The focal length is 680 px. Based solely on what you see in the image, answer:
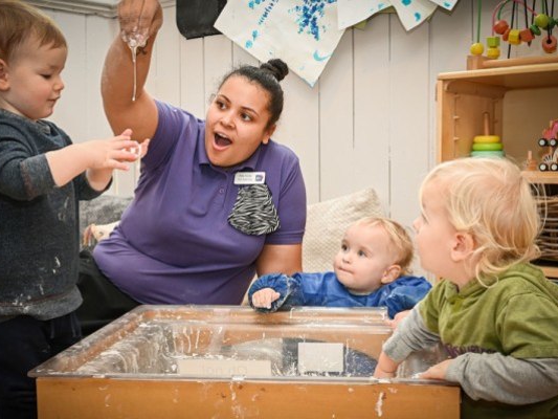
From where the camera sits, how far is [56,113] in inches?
130

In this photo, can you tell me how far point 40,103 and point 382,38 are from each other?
64.0 inches

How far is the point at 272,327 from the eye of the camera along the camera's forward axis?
49.5 inches

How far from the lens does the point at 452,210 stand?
96 centimetres

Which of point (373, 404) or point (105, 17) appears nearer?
point (373, 404)

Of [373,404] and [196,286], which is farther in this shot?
[196,286]

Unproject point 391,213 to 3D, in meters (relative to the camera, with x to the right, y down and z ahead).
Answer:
(0.43, 0.01, 2.60)

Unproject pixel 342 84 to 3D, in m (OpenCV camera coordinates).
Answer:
(0.25, -0.49, 2.67)

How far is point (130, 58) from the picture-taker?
60.7 inches

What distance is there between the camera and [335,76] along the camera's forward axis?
268 cm

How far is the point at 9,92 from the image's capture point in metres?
1.19

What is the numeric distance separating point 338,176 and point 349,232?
1.06 meters

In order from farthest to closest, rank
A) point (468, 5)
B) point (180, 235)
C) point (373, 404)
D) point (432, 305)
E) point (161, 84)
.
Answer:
point (161, 84)
point (468, 5)
point (180, 235)
point (432, 305)
point (373, 404)

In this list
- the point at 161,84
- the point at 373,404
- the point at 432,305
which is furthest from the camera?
the point at 161,84

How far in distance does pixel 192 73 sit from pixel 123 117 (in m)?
1.55

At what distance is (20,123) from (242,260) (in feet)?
2.26

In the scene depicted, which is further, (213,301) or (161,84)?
(161,84)

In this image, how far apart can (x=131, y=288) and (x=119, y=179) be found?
188 cm

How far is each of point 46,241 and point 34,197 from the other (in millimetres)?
138

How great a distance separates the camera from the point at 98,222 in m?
2.93

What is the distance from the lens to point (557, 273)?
177 cm

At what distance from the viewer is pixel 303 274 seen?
1.70 m

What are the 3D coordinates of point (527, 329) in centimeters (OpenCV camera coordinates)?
(31, 15, 86)
